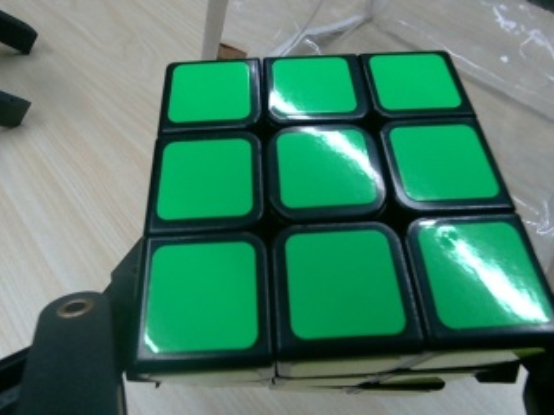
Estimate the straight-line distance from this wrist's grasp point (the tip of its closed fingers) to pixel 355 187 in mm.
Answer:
42

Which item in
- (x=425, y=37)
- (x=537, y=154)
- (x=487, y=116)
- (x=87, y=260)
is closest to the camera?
(x=87, y=260)

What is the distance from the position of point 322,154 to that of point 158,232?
0.115ft

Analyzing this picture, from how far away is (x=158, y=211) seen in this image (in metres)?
0.070

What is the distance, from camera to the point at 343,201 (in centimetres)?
7.0

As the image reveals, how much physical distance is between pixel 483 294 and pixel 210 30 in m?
0.214

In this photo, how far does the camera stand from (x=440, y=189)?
71mm

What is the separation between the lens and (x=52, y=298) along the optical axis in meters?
0.195

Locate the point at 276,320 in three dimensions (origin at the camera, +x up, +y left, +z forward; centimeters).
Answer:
(-1.8, 0.0, 6.0)

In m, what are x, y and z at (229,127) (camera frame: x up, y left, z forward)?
(0.017, 0.010, 0.080)

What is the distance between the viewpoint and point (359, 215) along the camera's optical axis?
2.73 inches

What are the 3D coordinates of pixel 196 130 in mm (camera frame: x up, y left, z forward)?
(16, 17, 79)

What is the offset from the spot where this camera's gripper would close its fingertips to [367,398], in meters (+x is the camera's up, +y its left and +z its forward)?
(-0.081, -0.033, 0.059)

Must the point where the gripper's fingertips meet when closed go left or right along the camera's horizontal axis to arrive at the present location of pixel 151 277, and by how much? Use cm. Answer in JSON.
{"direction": "left", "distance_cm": 2.9}

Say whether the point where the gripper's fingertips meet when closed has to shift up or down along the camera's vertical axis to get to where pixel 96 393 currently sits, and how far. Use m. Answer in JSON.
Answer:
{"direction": "down", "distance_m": 0.020}

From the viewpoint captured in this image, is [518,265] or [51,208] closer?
[518,265]

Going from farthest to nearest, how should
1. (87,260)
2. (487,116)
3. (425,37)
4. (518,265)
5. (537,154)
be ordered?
(425,37)
(487,116)
(537,154)
(87,260)
(518,265)

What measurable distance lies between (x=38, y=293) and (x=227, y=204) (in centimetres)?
17.8

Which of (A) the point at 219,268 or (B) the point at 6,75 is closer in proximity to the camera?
(A) the point at 219,268

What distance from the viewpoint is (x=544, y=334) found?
0.192ft

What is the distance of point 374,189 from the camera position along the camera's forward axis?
7.2 centimetres

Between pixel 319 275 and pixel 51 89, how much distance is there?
313 millimetres

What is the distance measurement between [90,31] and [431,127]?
36.1cm

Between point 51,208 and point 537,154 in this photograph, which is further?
point 537,154

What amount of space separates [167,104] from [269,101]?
0.075ft

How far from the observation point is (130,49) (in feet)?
1.066

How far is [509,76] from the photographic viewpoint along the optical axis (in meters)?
0.316
